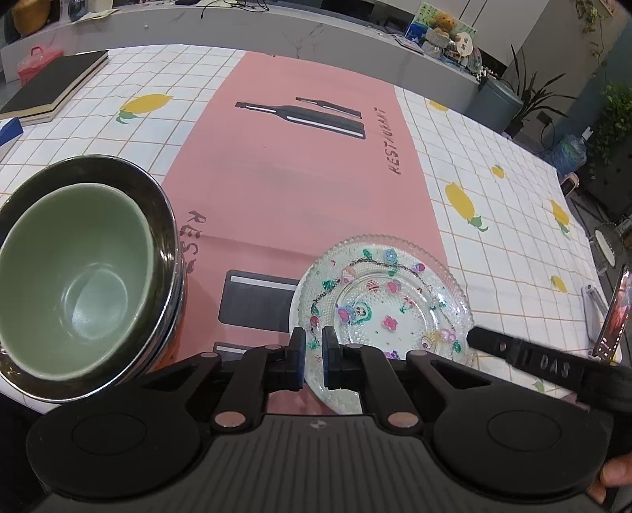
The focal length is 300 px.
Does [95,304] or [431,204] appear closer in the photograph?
[95,304]

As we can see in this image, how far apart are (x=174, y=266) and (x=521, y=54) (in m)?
2.229

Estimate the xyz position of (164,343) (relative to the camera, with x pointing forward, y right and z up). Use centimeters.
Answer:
(11.8, -6.9, -3.7)

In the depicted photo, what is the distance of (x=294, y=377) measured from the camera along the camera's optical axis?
0.099 m

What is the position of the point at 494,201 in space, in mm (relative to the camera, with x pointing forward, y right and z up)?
(393, 278, 97)

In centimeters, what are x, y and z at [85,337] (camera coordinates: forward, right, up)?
(12.4, -13.0, -4.1)

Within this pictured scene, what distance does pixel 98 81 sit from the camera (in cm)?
31.4

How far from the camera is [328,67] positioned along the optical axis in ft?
1.548

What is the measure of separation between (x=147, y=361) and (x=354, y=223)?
22.5cm

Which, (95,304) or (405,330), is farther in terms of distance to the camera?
(405,330)

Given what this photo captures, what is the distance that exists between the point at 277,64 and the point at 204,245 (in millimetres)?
400

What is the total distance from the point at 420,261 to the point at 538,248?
0.302m

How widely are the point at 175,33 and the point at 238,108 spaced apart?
1.331 meters

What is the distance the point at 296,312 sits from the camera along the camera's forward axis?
182mm

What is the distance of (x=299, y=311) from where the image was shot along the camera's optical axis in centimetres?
18.4

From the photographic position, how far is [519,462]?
0.037 metres

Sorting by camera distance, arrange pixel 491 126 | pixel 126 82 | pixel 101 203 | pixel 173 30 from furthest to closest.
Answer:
pixel 491 126
pixel 173 30
pixel 126 82
pixel 101 203

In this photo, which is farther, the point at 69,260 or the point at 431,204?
the point at 431,204

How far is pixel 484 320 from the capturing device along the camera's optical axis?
269mm

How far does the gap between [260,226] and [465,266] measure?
0.732 ft

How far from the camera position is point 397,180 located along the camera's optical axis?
340 millimetres

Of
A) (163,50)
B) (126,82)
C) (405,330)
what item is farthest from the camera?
(163,50)

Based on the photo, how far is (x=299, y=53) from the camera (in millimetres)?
1216
